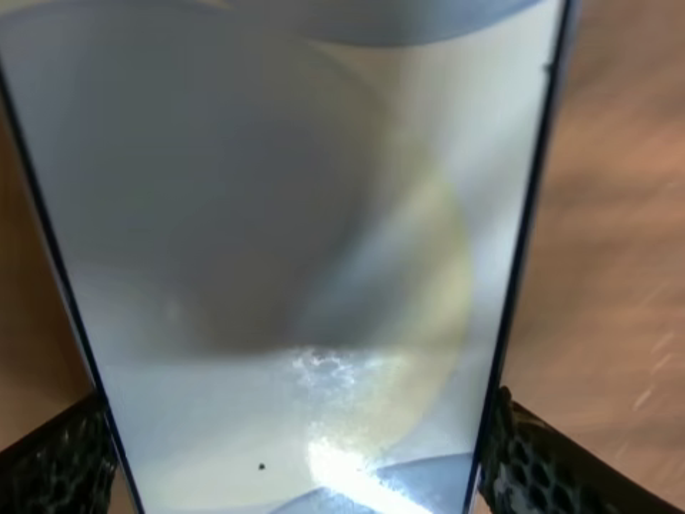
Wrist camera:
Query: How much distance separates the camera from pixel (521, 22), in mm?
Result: I'd estimate 65 mm.
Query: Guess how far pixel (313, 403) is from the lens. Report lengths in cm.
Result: 8.9 cm from the camera.
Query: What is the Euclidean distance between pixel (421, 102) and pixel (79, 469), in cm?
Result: They're about 8.1 cm apart.
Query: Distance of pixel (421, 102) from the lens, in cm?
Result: 6.7 cm or so.
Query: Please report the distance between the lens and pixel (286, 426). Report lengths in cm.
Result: Approximately 9.0 cm.
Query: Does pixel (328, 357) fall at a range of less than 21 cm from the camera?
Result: Yes
